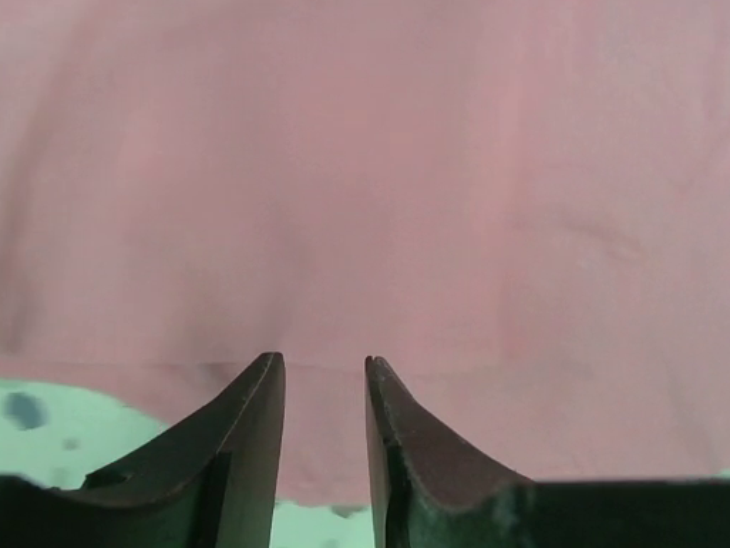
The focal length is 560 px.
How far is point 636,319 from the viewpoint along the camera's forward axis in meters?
0.249

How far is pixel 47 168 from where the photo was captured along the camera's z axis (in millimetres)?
185

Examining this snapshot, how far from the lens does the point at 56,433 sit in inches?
8.00

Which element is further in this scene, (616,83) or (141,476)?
(616,83)

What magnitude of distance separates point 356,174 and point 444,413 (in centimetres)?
10.7

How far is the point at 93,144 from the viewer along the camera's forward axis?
18.7 centimetres

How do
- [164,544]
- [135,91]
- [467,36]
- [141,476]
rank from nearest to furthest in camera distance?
[164,544]
[141,476]
[135,91]
[467,36]

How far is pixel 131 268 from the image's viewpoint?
7.76 inches

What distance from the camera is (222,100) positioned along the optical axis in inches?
7.61

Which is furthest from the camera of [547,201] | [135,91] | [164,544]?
[547,201]

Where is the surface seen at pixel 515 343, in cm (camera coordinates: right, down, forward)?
(6.4, 3.0, 23.8)

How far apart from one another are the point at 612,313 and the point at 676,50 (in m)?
0.112

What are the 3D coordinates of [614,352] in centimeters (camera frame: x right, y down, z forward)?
(11.2, 3.5, 25.0)

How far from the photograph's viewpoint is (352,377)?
8.84 inches

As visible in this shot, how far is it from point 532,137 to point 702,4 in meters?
0.090

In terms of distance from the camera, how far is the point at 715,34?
0.755 ft

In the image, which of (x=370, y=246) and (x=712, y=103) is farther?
(x=712, y=103)

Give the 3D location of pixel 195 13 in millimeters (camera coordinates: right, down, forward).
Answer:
(-58, -88, 186)

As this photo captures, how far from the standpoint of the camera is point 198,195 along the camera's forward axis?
19.8cm

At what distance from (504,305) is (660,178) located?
0.285 ft

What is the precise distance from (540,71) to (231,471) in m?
0.196

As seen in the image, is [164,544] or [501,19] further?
[501,19]

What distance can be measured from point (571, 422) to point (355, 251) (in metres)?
0.129
